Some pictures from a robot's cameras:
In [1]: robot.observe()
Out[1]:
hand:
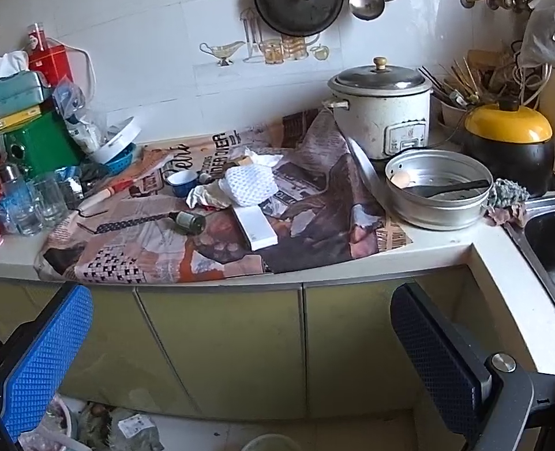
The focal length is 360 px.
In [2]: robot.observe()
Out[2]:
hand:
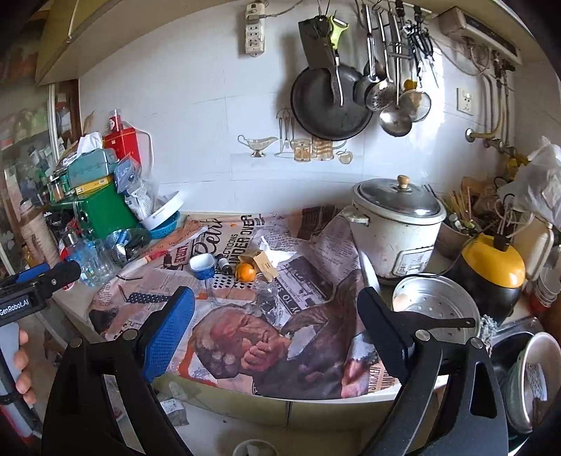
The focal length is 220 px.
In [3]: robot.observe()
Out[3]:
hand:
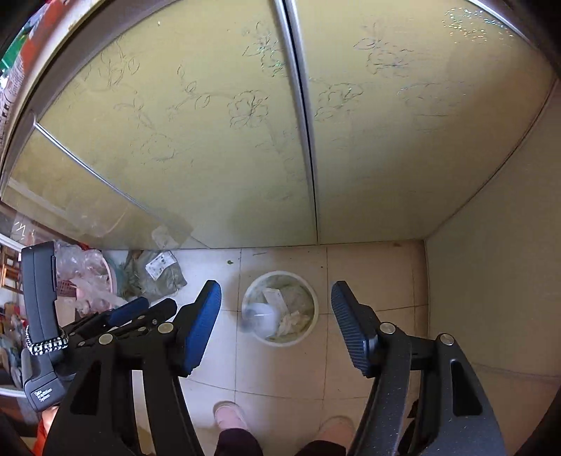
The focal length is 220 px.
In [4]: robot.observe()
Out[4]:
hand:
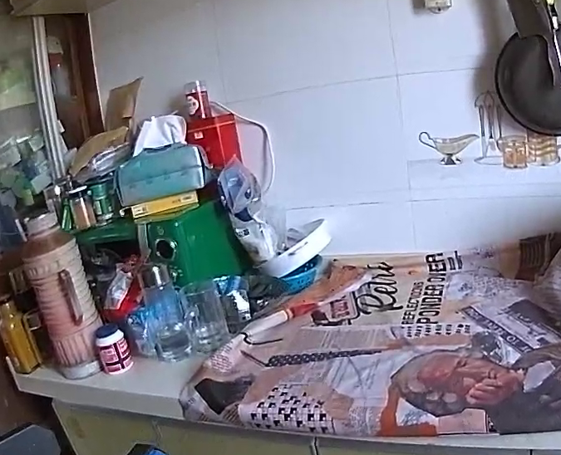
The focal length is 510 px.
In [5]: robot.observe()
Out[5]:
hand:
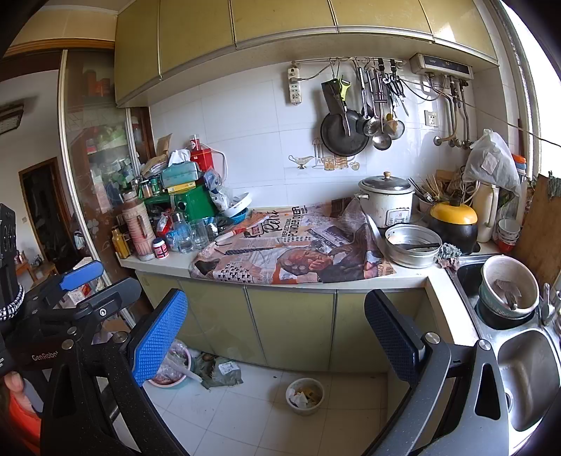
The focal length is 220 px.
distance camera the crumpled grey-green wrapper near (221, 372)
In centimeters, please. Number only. 101.1
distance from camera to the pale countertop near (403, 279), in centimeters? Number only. 57.6
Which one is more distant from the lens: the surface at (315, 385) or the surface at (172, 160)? surface at (172, 160)
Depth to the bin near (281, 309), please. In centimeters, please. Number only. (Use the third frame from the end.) 55.2
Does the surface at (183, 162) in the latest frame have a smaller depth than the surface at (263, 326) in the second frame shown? No.
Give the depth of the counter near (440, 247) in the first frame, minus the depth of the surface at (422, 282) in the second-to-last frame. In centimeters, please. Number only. -50.0
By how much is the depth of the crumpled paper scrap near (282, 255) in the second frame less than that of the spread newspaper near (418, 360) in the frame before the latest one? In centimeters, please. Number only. 20.9
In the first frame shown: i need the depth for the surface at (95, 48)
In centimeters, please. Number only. 86.5
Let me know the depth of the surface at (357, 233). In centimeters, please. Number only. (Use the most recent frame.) 78.9
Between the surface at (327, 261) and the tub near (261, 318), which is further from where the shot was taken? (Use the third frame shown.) surface at (327, 261)
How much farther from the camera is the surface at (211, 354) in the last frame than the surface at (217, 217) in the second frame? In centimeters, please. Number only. 37.1
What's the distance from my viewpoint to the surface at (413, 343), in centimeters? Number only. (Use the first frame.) 10.1
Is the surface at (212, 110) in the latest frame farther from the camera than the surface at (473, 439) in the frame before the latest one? Yes.
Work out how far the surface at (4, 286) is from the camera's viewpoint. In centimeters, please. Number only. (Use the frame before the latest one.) 114.4
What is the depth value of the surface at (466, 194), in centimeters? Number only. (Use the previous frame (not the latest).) 105.4
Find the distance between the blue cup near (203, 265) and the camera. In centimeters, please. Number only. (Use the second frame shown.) 54.5
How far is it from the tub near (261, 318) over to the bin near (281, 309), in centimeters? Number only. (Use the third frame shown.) 6.4
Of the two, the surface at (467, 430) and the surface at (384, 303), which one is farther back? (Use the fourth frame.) surface at (384, 303)
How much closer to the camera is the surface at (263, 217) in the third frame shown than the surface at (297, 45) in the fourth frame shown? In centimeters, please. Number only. 69.9
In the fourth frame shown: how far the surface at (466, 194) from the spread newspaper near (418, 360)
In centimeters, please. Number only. 44.8
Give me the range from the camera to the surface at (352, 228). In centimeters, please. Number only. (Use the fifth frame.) 84.0
